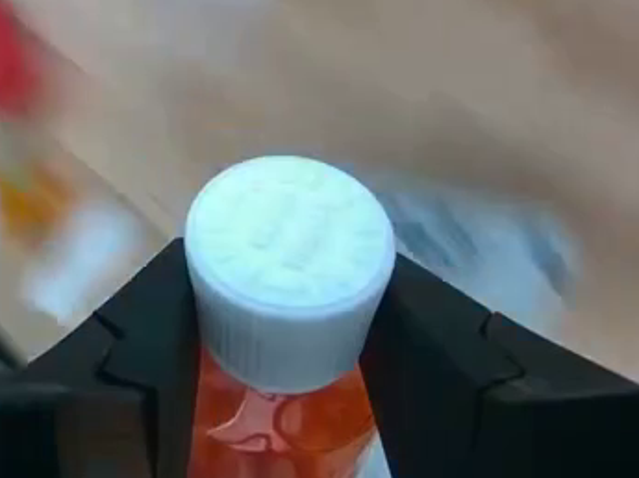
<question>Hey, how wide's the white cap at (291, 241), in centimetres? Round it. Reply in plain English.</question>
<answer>A gripper closing on the white cap at (291, 241) needs an opening of about 3cm.</answer>
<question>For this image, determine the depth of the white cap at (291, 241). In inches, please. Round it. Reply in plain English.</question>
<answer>The z-distance from the camera to the white cap at (291, 241) is 3in.</answer>
